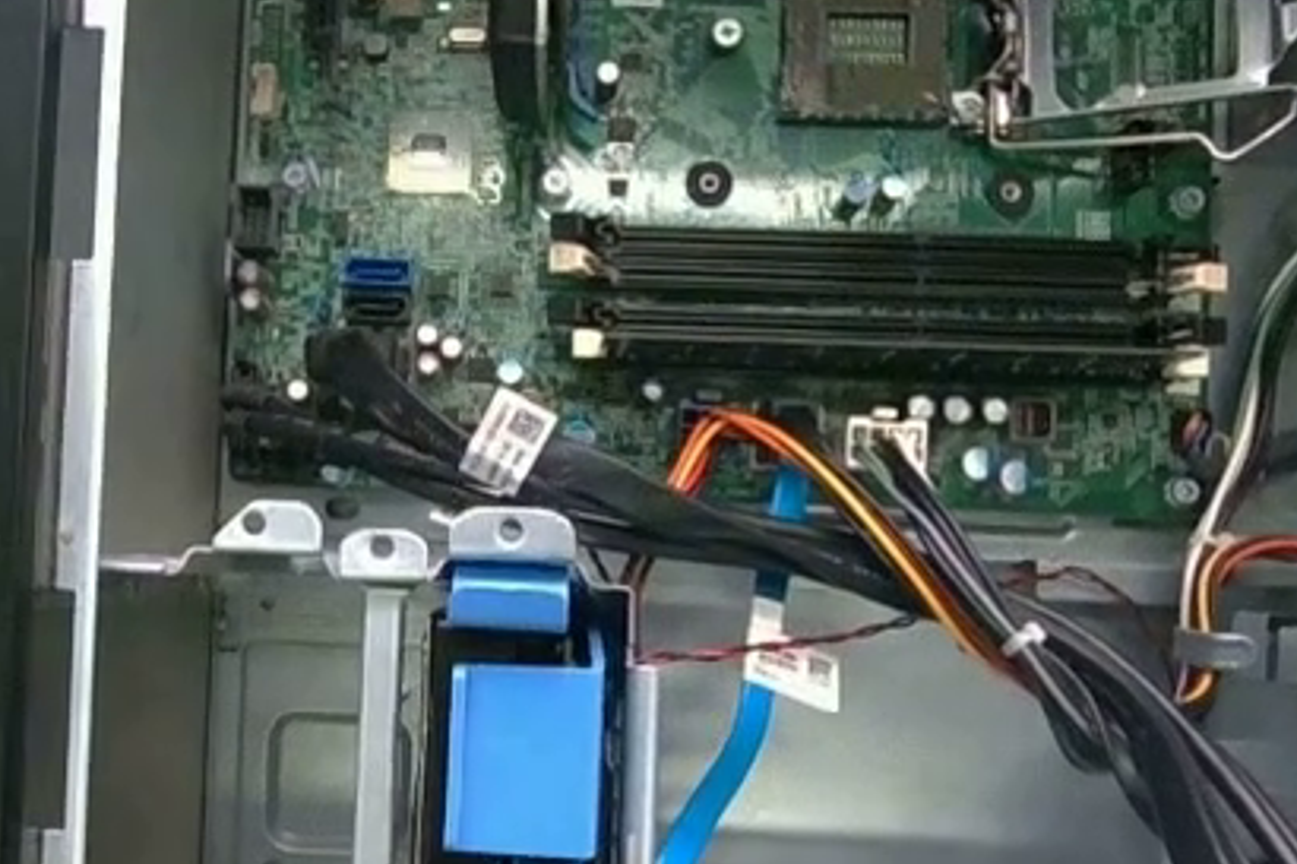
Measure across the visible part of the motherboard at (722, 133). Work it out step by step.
True size ≈ 23.3 cm
Edge pixels: (243, 131), (1207, 137)
Size in the image = √((1207 - 243)² + (137 - 131)²) = 964 px
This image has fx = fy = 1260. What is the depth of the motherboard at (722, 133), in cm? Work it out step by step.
Depth = focal length · true size / size in the image = 1260 · 23.3 / 964 = 30.5 cm
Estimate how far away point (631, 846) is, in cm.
18.2
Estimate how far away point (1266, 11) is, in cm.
28.4
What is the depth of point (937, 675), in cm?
32.7
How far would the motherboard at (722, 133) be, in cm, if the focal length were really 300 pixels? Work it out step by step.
Depth = focal length · true size / size in the image = 300 · 23.3 / 964 = 7.3 cm
